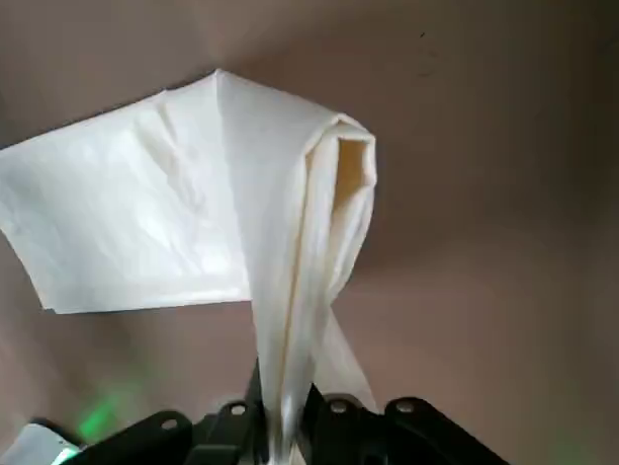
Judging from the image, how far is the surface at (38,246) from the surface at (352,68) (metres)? 0.497
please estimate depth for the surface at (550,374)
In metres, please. 0.397
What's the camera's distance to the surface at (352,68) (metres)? 0.319
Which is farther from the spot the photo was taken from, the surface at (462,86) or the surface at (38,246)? surface at (38,246)
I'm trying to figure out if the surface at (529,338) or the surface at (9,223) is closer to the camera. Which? surface at (529,338)
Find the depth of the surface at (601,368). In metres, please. 0.376
